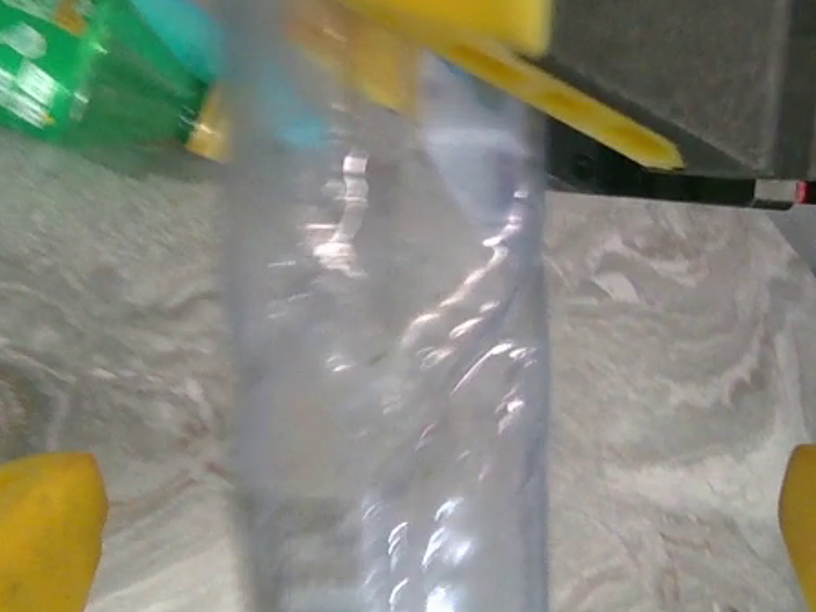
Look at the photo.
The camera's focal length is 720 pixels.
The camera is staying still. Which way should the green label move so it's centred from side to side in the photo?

right

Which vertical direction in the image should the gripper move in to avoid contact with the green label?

down

